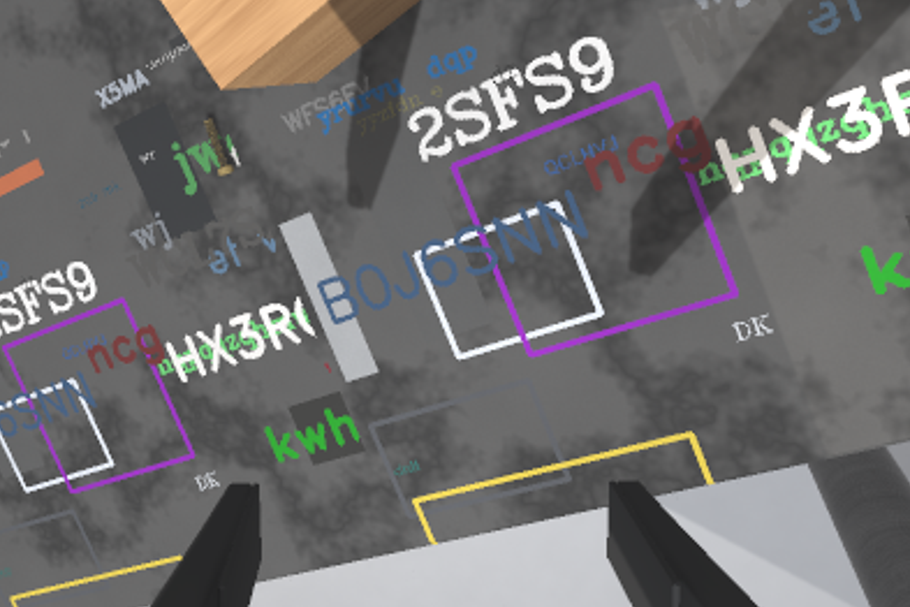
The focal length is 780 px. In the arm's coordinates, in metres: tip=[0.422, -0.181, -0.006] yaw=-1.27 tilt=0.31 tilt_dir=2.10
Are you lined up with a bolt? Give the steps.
Bolt: pixel (218, 151)
Where the gripper would land: (497, 367)
Error right in the picture: about -0.085 m
Error up in the picture: about 0.061 m
Picture right, in the arm's axes = (cos(yaw), sin(yaw)) = (cos(-1.27), sin(-1.27)) = (0.296, -0.955)
Picture up, in the arm's axes = (-sin(yaw), cos(yaw)) = (0.955, 0.296)
Move = error right * picture right + error up * picture up = -0.085 * (0.296, -0.955) + 0.061 * (0.955, 0.296) = (0.033, 0.099) m
New position = tip + move = (0.422, -0.181) + (0.033, 0.099) = (0.455, -0.082) m
Length of the move = sqrt(0.033^2 + 0.099^2) = 0.104 m
Lined up (within 0.02 m)? 0.104 >= 0.02, so no
